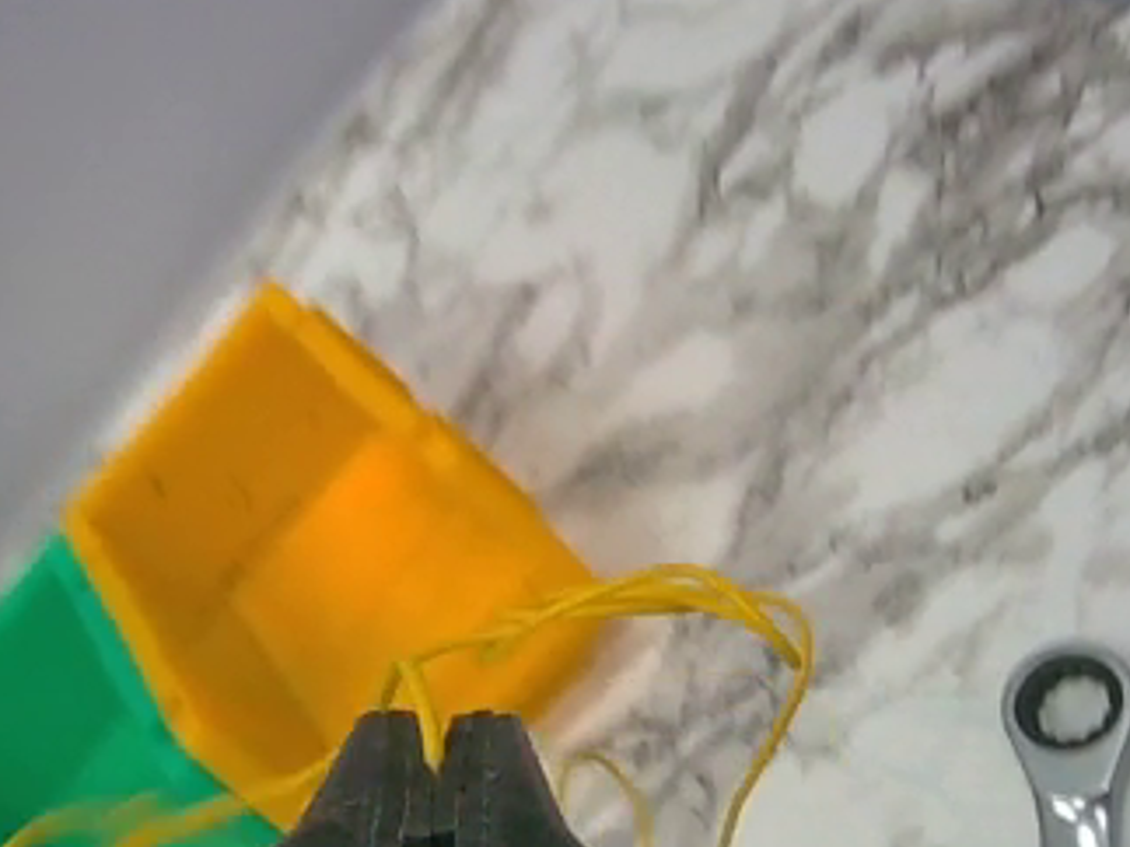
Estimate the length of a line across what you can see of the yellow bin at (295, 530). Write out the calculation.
Physical span ≈ 12.2 cm
Edges: (159, 698), (438, 418)
Apparent span = sqrt((438 - 159)^2 + (698 - 418)^2) = 395 px
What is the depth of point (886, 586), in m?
0.390
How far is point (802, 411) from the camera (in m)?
0.433
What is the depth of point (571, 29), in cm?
59.1
